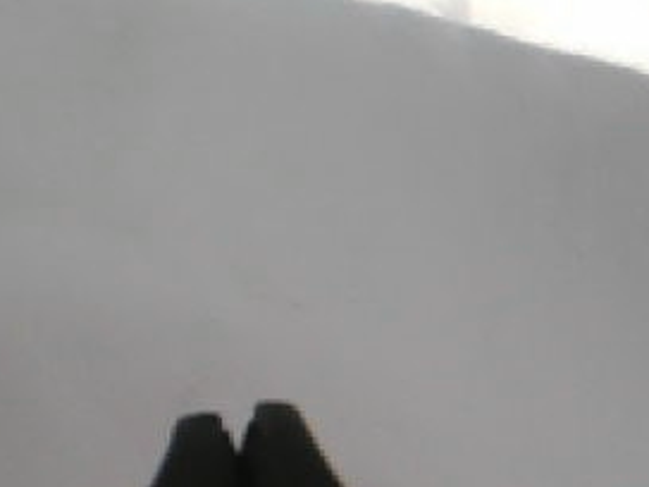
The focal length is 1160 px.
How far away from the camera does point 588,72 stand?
210 mm

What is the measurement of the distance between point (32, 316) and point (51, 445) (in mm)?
21

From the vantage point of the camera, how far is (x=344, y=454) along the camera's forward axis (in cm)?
19.7

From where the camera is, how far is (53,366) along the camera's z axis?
0.189 meters

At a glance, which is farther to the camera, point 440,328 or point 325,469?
point 440,328

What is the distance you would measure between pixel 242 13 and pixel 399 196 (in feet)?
0.138

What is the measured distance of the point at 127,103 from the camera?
0.196 metres

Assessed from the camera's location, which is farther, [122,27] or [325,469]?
[122,27]

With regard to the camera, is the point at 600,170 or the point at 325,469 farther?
the point at 600,170

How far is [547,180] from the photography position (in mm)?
207

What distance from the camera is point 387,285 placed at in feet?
0.656

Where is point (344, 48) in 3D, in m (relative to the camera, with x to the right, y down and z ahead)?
(0.004, -0.034, 0.204)

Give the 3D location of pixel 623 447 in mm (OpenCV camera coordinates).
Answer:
(50, 34, 204)

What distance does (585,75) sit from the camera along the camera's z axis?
0.210m

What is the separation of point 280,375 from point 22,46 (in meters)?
0.071

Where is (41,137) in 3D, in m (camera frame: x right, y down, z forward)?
(-0.047, -0.018, 0.193)

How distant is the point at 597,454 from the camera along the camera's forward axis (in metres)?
0.203

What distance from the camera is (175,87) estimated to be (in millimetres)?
197

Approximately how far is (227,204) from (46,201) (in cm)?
3.0

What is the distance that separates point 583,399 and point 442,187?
0.141 ft

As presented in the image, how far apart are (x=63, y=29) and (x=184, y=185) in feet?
0.113
